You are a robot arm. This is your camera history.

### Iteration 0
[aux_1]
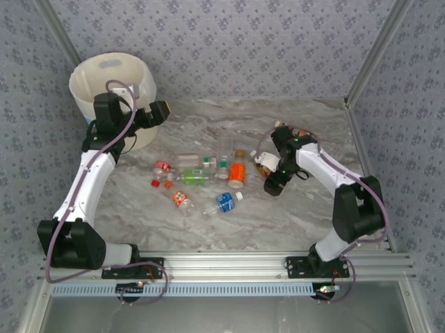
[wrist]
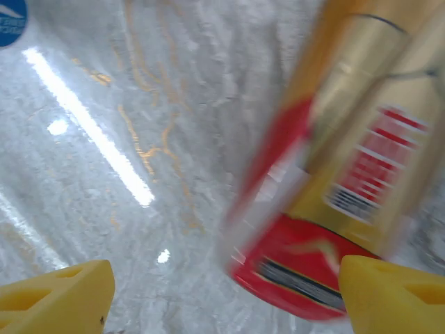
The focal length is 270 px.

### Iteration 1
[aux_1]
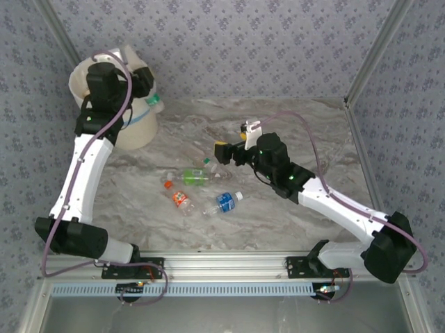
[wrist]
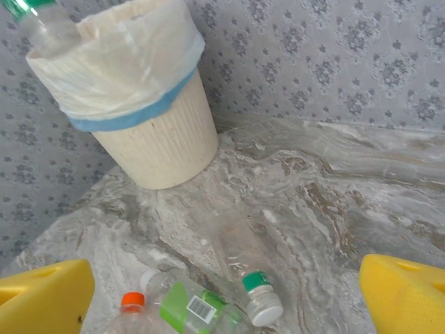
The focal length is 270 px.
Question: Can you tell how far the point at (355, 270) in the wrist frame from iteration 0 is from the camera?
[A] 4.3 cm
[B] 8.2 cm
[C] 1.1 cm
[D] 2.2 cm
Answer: [B] 8.2 cm

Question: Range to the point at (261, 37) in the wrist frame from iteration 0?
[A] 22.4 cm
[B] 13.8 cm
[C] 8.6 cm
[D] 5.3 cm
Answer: [B] 13.8 cm

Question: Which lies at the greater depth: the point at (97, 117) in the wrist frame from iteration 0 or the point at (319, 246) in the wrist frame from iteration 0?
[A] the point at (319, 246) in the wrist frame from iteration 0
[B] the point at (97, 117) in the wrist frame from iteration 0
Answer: [B] the point at (97, 117) in the wrist frame from iteration 0

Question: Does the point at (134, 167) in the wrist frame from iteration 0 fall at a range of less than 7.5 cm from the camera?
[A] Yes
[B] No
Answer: [B] No

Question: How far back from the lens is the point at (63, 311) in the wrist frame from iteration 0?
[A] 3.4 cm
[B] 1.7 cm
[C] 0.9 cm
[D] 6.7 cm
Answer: [D] 6.7 cm

